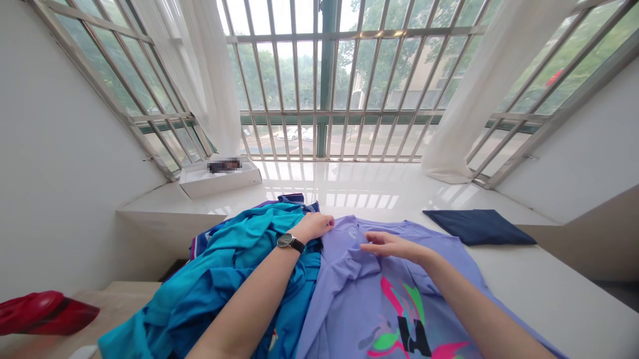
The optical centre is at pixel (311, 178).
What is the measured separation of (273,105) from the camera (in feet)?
3.05

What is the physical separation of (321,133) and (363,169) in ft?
1.58

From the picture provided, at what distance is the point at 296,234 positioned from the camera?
34.3 cm

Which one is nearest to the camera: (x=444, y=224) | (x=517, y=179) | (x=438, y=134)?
(x=444, y=224)

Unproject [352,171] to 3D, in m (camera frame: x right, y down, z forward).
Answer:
(0.326, -0.075, 1.223)

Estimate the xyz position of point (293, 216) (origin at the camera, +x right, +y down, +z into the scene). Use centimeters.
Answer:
(-4.9, 14.0, 43.9)

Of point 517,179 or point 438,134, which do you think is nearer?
point 517,179

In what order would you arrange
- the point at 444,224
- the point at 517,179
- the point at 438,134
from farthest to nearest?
1. the point at 438,134
2. the point at 517,179
3. the point at 444,224

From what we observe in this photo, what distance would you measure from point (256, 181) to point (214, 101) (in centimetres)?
59.7

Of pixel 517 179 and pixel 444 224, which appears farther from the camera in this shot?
pixel 517 179

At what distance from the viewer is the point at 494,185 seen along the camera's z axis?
76.6 cm

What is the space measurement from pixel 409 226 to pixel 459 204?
0.85 m

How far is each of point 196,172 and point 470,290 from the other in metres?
1.12

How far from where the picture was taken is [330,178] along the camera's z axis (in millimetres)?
1309

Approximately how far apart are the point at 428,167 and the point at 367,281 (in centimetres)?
89.5

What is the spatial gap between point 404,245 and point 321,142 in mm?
978

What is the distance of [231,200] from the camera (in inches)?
32.65

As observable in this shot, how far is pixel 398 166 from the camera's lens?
3.780 ft

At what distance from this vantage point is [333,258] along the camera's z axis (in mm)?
350

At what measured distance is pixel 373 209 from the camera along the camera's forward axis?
149.5 cm

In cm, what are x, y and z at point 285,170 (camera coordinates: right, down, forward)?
(-21.0, -9.1, 128.2)

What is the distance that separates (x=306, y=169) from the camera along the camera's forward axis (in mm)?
1258
